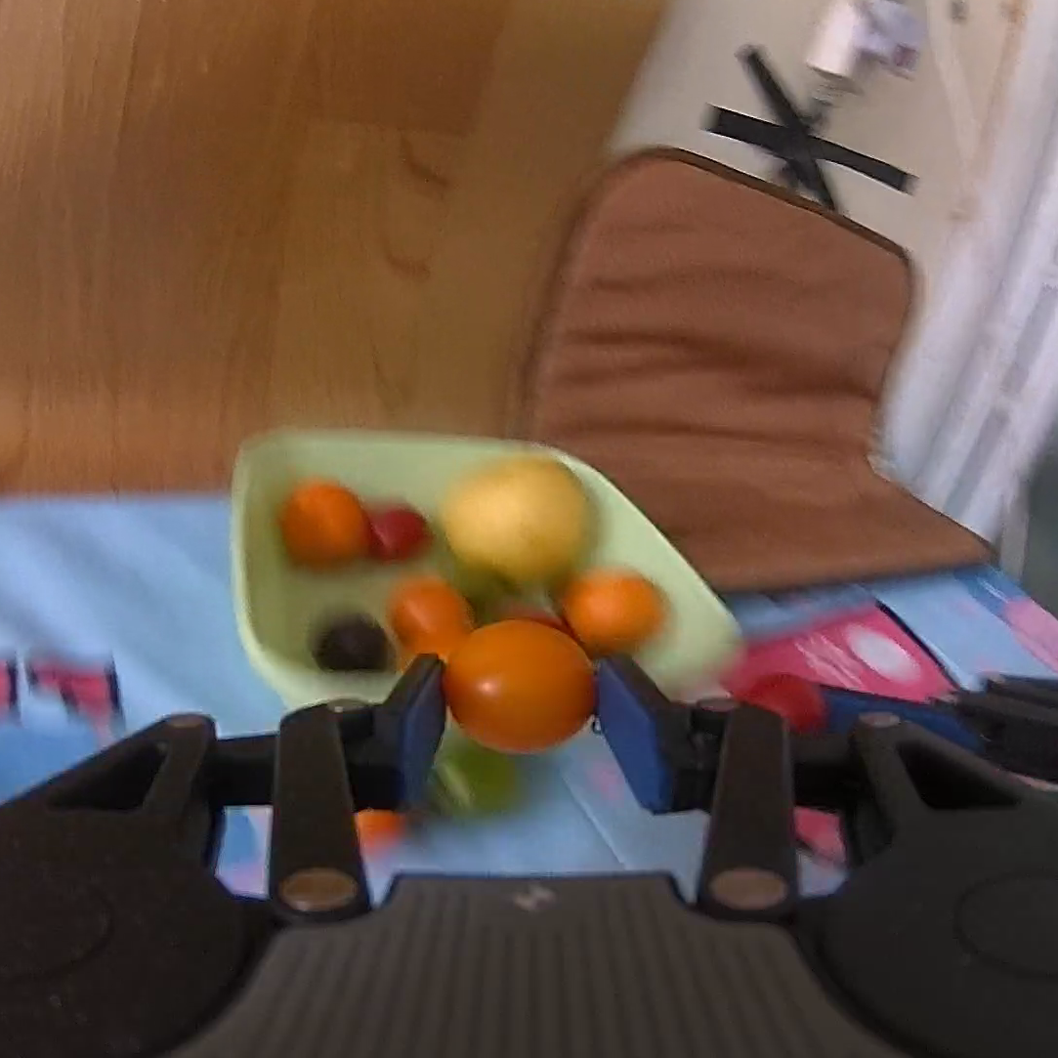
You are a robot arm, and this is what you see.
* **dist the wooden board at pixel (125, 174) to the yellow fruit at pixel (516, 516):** 252mm
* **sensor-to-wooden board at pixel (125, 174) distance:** 287mm
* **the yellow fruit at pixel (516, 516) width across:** 66mm
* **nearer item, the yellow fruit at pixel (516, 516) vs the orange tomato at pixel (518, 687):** the orange tomato
